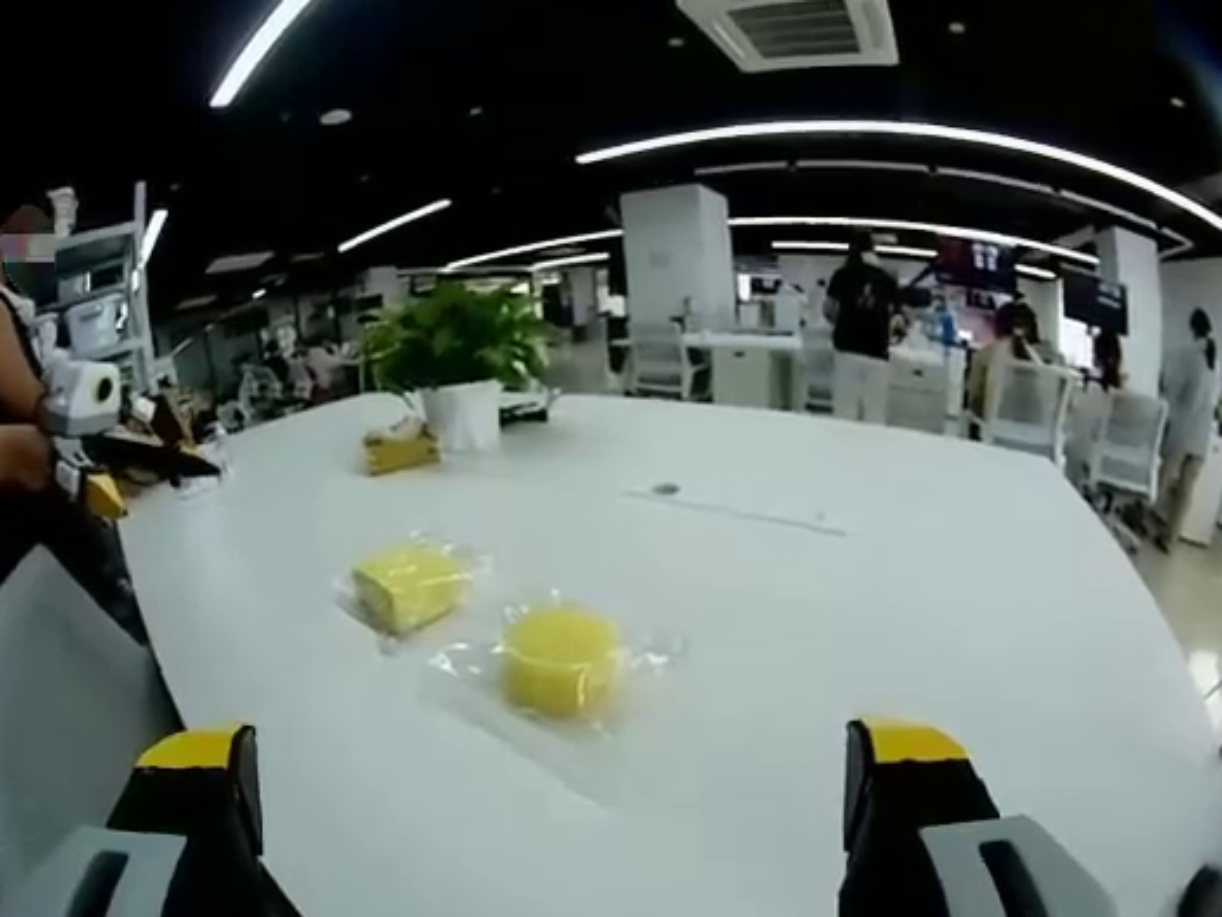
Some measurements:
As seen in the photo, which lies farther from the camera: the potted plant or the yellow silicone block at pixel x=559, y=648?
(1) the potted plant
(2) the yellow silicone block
1
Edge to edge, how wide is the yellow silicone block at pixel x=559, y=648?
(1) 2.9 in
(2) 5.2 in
1
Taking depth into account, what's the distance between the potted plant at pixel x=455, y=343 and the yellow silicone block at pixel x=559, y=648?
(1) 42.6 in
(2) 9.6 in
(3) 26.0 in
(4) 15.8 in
3
